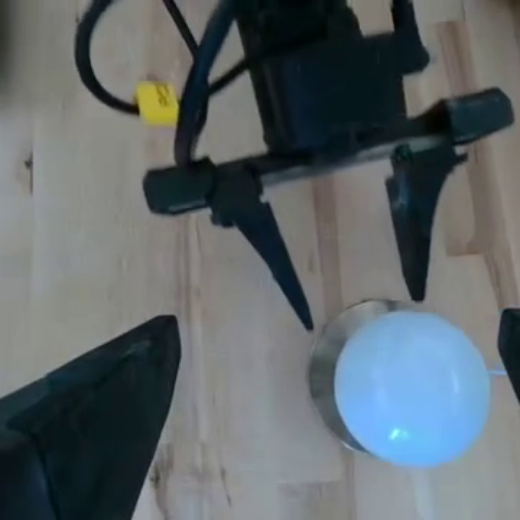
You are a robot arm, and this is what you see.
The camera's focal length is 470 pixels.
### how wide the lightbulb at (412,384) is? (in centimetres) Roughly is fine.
roughly 6 centimetres

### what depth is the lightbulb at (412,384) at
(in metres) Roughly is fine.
roughly 0.17 metres

